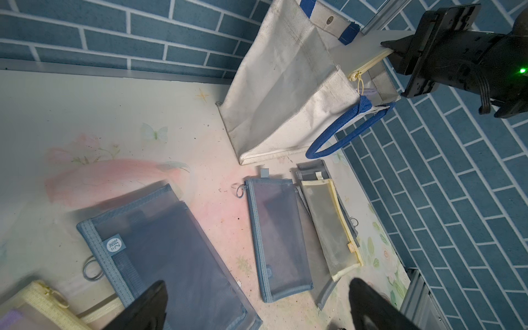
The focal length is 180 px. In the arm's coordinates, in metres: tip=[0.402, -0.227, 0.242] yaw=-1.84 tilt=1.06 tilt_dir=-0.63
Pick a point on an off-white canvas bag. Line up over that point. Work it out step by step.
Off-white canvas bag: at (285, 94)
Where the gripper would land: (175, 281)
Gap right in the image ≈ 0.098 m
Gap up in the image ≈ 0.259 m
Image right, in the arm's axes = (cos(yaw), sin(yaw)) = (cos(-1.84), sin(-1.84)) = (-0.266, -0.964)
Image up, in the arm's axes = (-sin(yaw), cos(yaw)) = (0.964, -0.266)
Move = gap right × image right + gap up × image up = 0.098 × (-0.266, -0.964) + 0.259 × (0.964, -0.266) = (0.224, -0.163) m
Target = tip + move = (0.402, -0.227) + (0.224, -0.163) = (0.626, -0.390) m
Length of the move = √(0.224² + (-0.163)²) = 0.277 m
Lined up already (within 0.02 m)? 0.277 ≥ 0.02, so no
